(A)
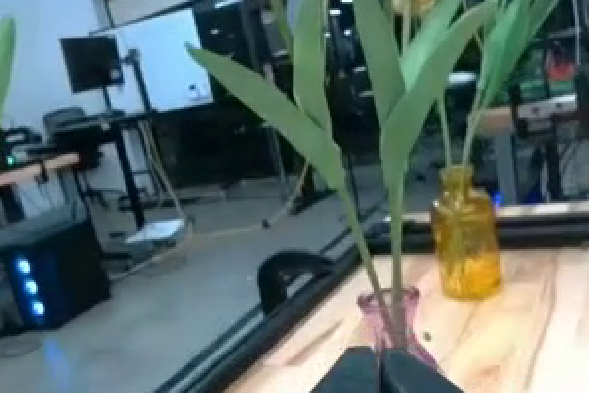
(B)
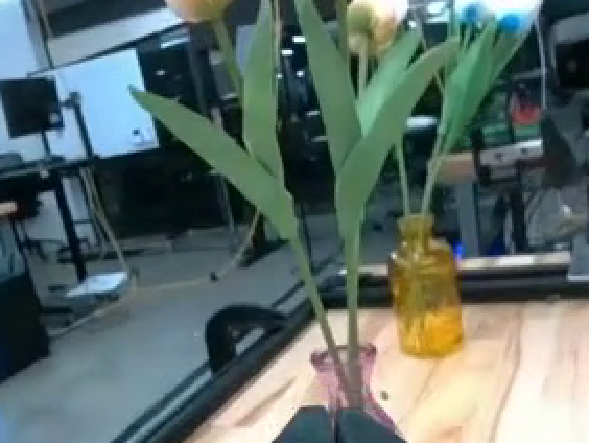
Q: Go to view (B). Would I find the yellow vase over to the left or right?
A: right
